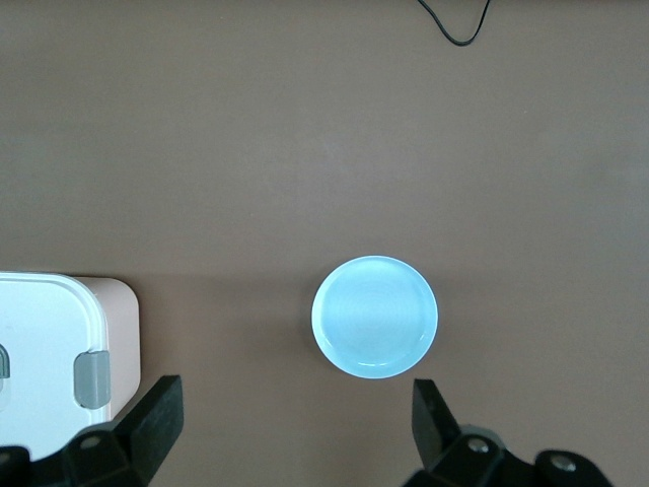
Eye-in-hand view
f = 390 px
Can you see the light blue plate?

yes

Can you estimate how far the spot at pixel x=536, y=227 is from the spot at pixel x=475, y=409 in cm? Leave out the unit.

29.3

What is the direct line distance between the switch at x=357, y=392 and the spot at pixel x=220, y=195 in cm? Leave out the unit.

not visible

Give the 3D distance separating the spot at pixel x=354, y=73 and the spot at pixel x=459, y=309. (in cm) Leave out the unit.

38.4

